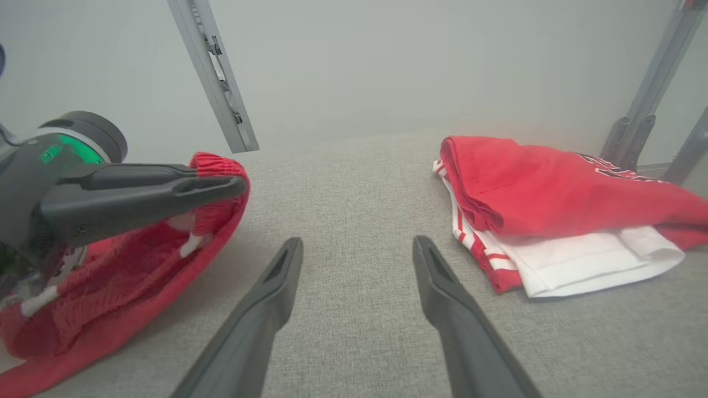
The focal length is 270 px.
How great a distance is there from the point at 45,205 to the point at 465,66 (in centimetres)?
68.7

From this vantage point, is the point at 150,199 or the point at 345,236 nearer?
the point at 150,199

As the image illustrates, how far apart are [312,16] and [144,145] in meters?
0.507

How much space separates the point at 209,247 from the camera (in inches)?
6.31

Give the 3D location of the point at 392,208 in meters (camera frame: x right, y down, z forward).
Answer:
(0.035, -0.011, 0.247)

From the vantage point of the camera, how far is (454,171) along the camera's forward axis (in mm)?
237

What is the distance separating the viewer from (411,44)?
55.7 cm

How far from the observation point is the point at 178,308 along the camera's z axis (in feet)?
0.610

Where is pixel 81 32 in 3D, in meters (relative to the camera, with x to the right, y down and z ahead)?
(-0.542, -0.376, 0.507)

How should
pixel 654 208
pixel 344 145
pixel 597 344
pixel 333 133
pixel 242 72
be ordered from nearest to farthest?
pixel 597 344 < pixel 654 208 < pixel 344 145 < pixel 242 72 < pixel 333 133

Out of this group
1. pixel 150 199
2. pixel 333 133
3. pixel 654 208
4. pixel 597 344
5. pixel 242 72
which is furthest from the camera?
pixel 333 133

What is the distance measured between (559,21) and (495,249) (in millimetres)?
636

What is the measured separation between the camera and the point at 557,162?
0.766ft

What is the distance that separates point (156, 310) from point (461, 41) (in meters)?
0.671

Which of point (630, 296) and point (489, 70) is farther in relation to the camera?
point (489, 70)

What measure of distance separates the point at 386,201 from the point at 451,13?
498 mm

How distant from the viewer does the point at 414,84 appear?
60.8cm

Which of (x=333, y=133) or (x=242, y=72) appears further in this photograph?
(x=333, y=133)

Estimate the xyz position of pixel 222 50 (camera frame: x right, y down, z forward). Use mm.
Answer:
(-273, -353, 556)

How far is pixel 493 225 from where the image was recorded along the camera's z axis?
188 mm

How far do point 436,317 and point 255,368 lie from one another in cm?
5.0

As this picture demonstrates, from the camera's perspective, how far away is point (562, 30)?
0.539 meters

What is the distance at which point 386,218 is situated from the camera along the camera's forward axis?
0.237m
